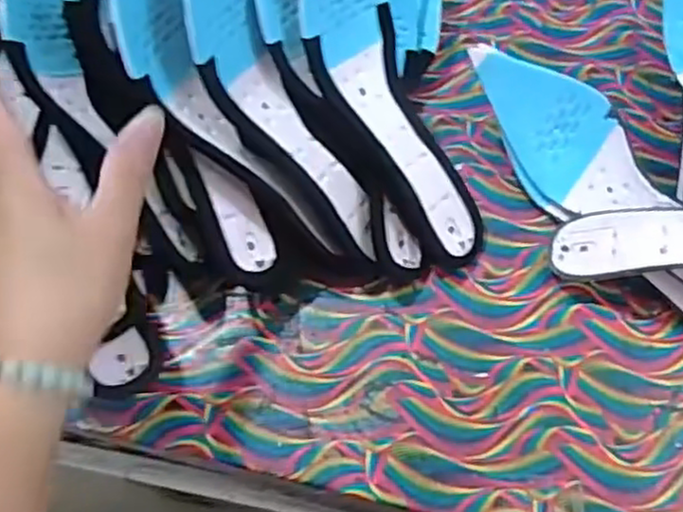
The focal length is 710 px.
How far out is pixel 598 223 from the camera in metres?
0.449

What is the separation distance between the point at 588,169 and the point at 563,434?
175 mm

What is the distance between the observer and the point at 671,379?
1.386 feet

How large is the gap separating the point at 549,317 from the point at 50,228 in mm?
289

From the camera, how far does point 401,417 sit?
0.430 metres

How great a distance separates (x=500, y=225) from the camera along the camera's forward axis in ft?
1.557

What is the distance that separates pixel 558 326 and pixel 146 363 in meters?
0.253

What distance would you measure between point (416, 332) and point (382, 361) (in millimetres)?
28

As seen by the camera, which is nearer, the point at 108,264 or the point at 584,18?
the point at 108,264

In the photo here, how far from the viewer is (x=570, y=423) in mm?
417

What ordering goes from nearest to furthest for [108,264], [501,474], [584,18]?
[108,264] < [501,474] < [584,18]

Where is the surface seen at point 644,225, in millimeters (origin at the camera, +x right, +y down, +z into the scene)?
(195, -19, 428)

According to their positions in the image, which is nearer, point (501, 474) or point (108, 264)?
point (108, 264)

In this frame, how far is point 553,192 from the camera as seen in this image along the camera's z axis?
18.41 inches

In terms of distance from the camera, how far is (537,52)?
537 mm

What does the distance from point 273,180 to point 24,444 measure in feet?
0.618

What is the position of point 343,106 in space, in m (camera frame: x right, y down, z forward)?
(0.005, -0.090, 0.430)

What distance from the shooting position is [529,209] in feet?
1.564

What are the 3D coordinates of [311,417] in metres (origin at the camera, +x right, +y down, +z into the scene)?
(-0.014, 0.096, 0.435)

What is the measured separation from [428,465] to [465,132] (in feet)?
0.773

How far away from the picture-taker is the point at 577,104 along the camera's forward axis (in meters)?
0.453

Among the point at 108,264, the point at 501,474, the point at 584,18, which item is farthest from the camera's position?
the point at 584,18
